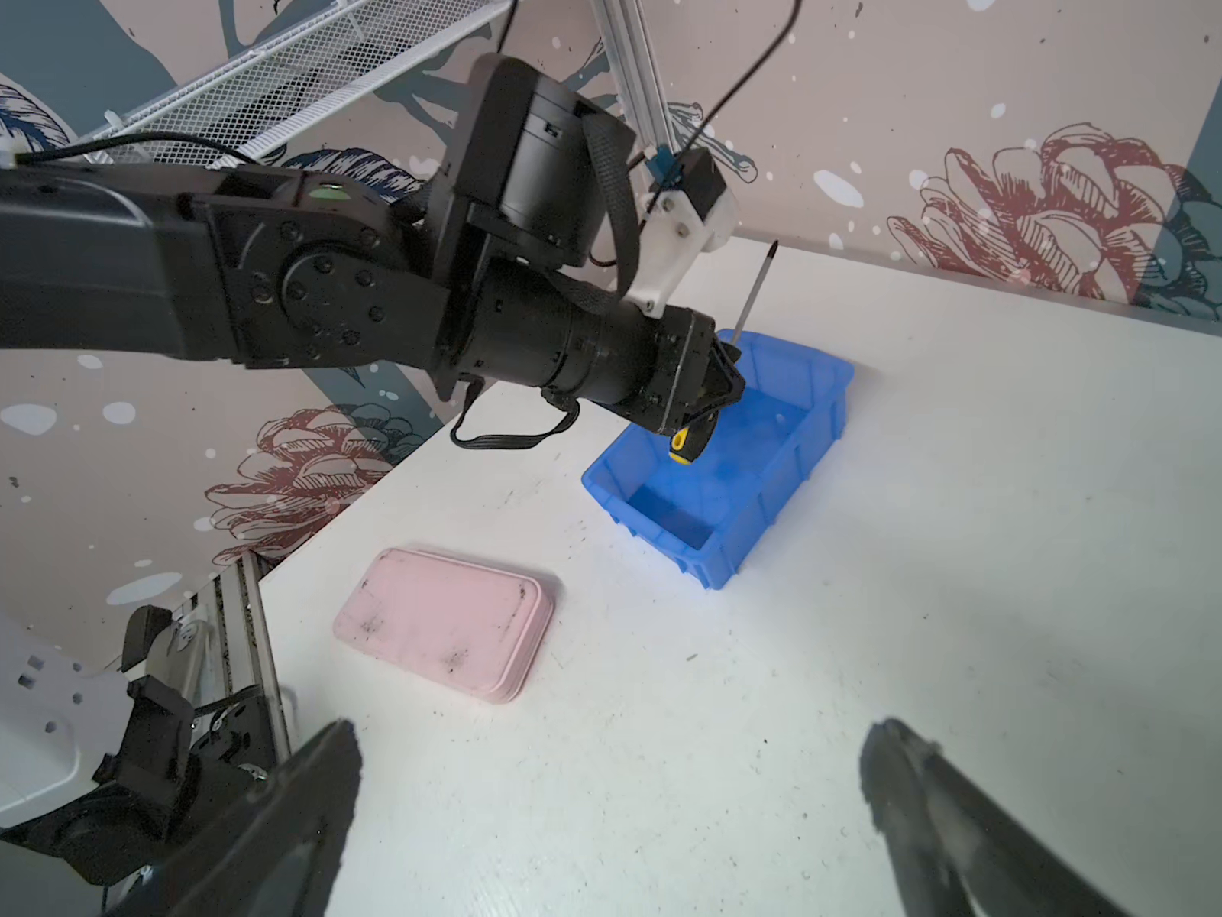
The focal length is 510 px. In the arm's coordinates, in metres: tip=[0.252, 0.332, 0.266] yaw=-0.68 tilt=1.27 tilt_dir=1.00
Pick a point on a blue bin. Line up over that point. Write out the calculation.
Blue bin: pixel (701, 510)
Where the gripper would land: (765, 907)
Error right in the image ≈ -0.002 m
Error up in the image ≈ 0.241 m
Image right, in the arm's axes = (cos(yaw), sin(yaw)) = (cos(-0.68), sin(-0.68)) = (0.778, -0.629)
Image up, in the arm's axes = (-sin(yaw), cos(yaw)) = (0.629, 0.778)
Move = error right × image right + error up × image up = -0.002 × (0.778, -0.629) + 0.241 × (0.629, 0.778) = (0.150, 0.189) m
Goal = tip + move = (0.252, 0.332) + (0.150, 0.189) = (0.402, 0.521) m
Distance to move = √(0.150² + 0.189²) = 0.241 m
Lined up to begin with (within 0.02 m)? 0.241 ≥ 0.02, so no
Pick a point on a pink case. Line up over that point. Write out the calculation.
Pink case: pixel (451, 619)
Where the gripper would land: (765, 907)
Error right in the image ≈ -0.212 m
Error up in the image ≈ 0.175 m
Image right, in the arm's axes = (cos(yaw), sin(yaw)) = (cos(-0.68), sin(-0.68)) = (0.778, -0.629)
Image up, in the arm's axes = (-sin(yaw), cos(yaw)) = (0.629, 0.778)
Move = error right × image right + error up × image up = -0.212 × (0.778, -0.629) + 0.175 × (0.629, 0.778) = (-0.055, 0.269) m
Goal = tip + move = (0.252, 0.332) + (-0.055, 0.269) = (0.197, 0.601) m
Distance to move = √((-0.055)² + 0.269²) = 0.275 m
Lined up to begin with (within 0.02 m)? 0.275 ≥ 0.02, so no
